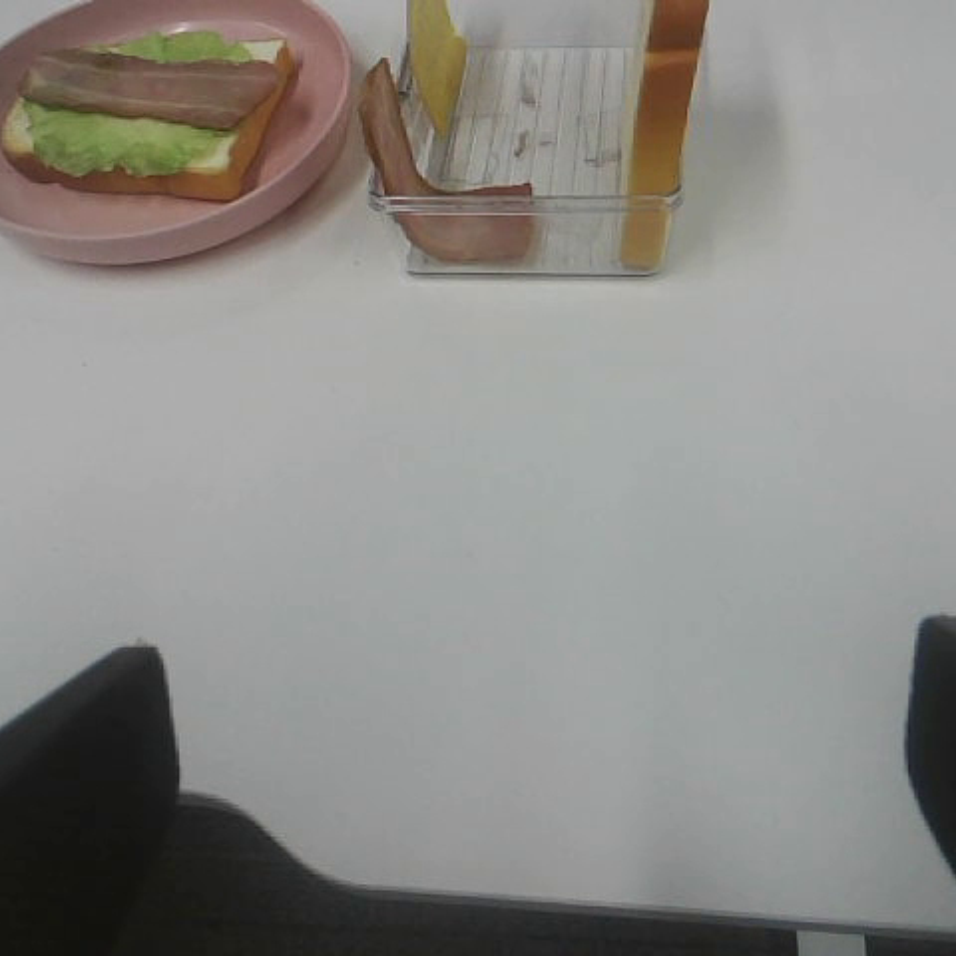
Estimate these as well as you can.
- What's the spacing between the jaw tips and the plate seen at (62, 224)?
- Around 44.0 cm to the plate seen at (62, 224).
